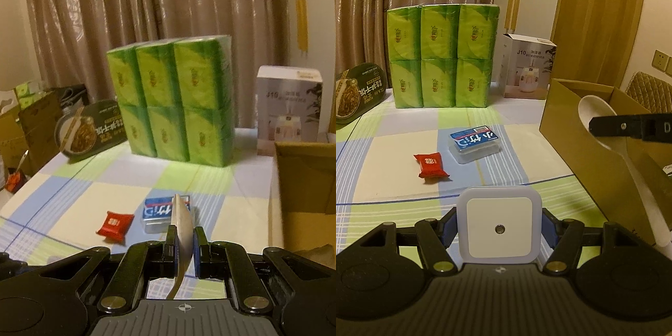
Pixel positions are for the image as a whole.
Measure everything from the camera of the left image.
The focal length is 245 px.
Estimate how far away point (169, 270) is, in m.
0.093
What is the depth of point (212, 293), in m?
0.279
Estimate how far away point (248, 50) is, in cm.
120.3
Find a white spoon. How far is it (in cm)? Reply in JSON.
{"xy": [182, 225], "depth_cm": 12.8}
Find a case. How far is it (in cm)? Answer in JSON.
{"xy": [157, 215], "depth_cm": 36.7}
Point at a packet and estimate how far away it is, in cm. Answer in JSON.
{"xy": [115, 227], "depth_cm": 36.8}
